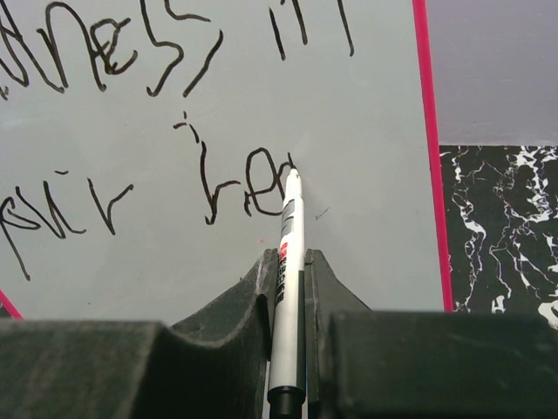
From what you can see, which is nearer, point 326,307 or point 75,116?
point 326,307

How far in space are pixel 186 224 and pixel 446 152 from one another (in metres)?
0.488

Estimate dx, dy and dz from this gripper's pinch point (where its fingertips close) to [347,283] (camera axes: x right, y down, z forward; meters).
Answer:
(0.039, 0.029, 0.092)

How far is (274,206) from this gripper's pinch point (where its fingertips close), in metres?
0.075

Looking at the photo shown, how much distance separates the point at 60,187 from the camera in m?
0.227

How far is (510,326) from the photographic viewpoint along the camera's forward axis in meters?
0.032

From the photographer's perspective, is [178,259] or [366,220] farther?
[178,259]

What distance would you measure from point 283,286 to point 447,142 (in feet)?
1.847

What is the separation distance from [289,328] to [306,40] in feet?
0.442

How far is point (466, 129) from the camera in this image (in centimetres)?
57.2

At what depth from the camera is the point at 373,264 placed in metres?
0.233

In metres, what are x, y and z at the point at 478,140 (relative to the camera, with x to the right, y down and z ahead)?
(0.316, -0.110, 0.572)

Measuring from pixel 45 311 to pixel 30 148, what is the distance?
0.389 ft

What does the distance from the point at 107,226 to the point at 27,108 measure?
74mm

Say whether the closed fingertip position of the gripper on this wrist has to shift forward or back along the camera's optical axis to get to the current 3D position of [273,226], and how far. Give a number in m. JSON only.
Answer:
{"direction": "forward", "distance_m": 0.077}

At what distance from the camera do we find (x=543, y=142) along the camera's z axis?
0.534m

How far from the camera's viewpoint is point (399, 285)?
0.787ft

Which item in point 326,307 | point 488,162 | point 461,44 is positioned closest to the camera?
point 326,307

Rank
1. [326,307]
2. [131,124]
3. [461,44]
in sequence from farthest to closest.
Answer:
[461,44], [131,124], [326,307]

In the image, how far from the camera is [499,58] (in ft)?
1.611

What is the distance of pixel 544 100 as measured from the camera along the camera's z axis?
0.501 meters

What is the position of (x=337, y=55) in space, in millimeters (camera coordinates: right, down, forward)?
(28, -74, 180)

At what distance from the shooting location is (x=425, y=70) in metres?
0.179

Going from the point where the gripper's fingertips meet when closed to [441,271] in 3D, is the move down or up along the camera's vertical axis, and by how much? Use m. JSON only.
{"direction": "down", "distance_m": 0.020}

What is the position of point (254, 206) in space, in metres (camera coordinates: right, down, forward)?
(-0.014, -0.002, 0.222)

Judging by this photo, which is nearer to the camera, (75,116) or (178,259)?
(75,116)

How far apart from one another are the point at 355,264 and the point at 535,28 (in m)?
0.443
